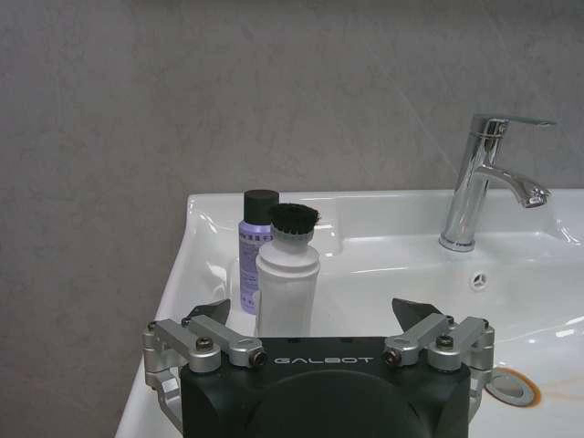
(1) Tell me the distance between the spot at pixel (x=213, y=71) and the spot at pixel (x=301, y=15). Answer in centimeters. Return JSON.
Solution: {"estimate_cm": 13}
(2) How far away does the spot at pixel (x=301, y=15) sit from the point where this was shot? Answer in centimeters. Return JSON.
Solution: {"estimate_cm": 45}
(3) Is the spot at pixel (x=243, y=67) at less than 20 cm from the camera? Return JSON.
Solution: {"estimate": false}
